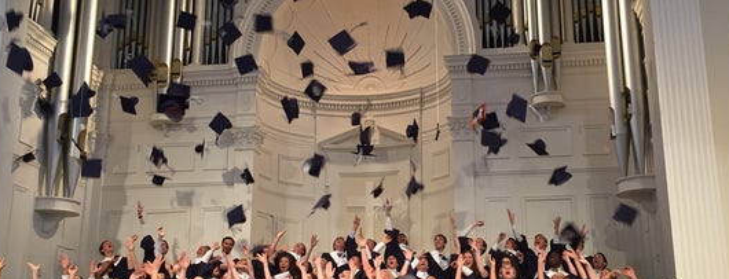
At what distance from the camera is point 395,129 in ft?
34.9

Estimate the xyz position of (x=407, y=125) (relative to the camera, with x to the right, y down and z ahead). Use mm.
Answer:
(527, -167, 10523)

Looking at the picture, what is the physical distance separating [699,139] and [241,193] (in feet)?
17.2

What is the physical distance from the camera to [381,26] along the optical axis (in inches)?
431

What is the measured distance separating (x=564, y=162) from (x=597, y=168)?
1.15 feet

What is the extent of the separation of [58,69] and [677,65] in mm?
5781

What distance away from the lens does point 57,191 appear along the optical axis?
8467 millimetres

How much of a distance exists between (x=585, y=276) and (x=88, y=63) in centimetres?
532

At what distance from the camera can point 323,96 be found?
10.8 metres

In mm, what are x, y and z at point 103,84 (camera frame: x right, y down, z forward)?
(-3085, -651, 10402)

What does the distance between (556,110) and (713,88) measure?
125 inches

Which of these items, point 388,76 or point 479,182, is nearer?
point 479,182

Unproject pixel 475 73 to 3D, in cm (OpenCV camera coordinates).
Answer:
(121, -72, 946)

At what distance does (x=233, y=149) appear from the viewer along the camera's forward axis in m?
9.95

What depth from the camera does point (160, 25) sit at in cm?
1024

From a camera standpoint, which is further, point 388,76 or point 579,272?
point 388,76

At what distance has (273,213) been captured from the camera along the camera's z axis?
10.1 metres

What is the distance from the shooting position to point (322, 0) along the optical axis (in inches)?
427

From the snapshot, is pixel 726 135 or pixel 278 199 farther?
pixel 278 199

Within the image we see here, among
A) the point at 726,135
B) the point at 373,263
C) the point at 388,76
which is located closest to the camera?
the point at 726,135

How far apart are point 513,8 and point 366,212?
2971 mm

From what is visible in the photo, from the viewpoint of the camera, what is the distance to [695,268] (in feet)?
19.4

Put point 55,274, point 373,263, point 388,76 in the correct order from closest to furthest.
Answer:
point 373,263 < point 55,274 < point 388,76
